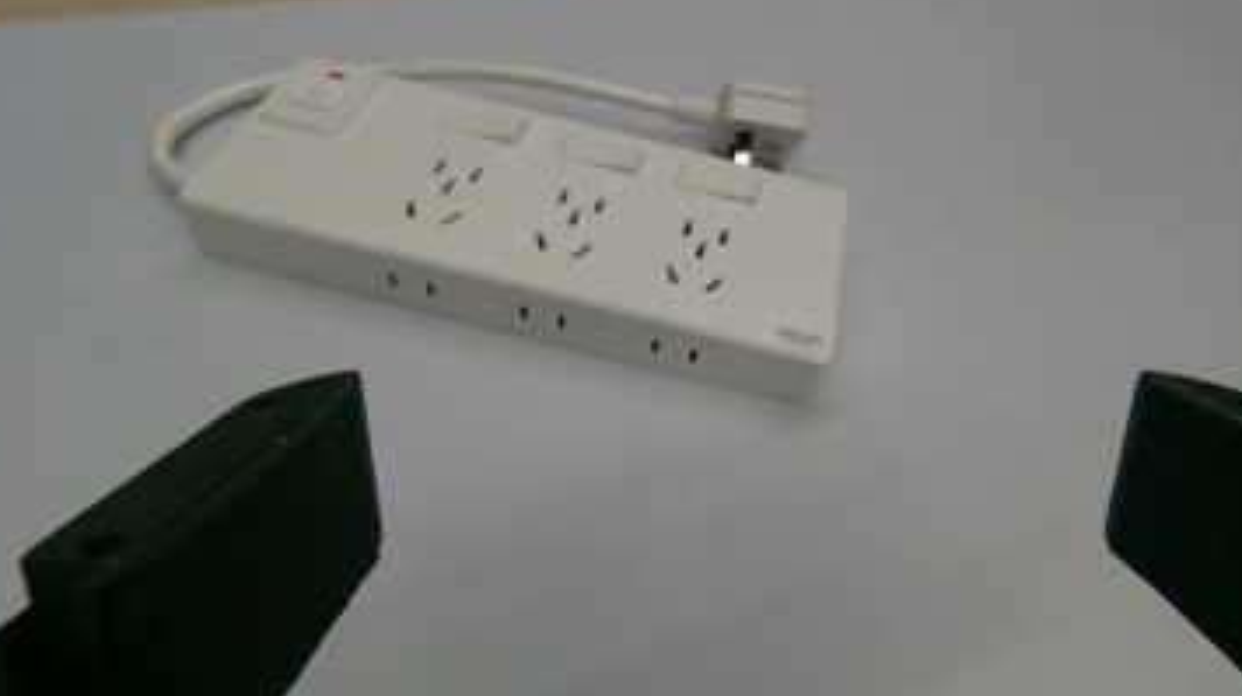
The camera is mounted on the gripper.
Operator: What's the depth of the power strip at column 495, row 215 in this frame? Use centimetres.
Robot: 24.9cm
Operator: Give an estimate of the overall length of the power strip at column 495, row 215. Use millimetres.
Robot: 211mm
